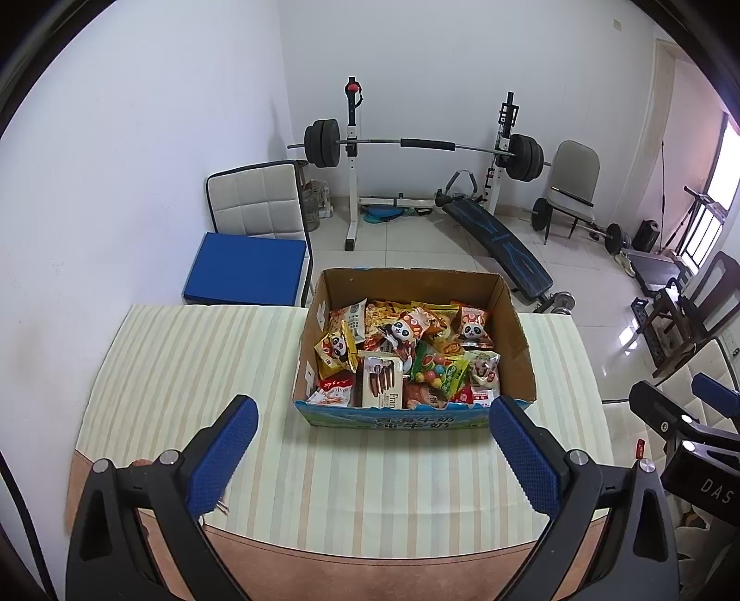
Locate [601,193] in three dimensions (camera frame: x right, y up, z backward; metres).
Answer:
(1.909, 0.980, -1.666)

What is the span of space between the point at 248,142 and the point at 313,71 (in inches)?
31.87

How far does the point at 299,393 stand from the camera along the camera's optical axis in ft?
1.15

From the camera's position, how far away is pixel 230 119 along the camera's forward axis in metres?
0.93

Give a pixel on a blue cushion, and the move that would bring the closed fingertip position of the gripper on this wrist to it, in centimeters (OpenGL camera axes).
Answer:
(245, 267), offset (-45.9, 18.7, -81.4)

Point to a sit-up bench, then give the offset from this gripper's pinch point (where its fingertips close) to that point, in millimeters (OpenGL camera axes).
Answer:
(498, 239), offset (776, 470, -1485)

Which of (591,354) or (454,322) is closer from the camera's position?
(454,322)

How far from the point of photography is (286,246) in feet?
3.39

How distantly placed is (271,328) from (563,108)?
221.3 centimetres

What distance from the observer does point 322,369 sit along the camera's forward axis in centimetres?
43.5

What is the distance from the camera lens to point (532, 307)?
1.49 meters

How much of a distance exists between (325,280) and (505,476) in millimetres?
444

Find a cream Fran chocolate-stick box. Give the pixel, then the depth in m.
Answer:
[380, 381], 0.401 m

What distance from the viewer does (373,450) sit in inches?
15.56

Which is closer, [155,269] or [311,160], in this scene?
[155,269]

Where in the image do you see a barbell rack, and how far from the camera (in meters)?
(428,144), 1.456 meters

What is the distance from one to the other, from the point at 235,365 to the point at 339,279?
25.2 cm

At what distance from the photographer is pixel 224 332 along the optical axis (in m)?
0.52

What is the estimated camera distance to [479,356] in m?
0.42

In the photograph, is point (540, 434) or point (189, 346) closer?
point (540, 434)

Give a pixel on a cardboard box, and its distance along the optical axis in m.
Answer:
(511, 334), 0.403 m

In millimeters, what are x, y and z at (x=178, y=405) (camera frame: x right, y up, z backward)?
(-364, -178, -420)
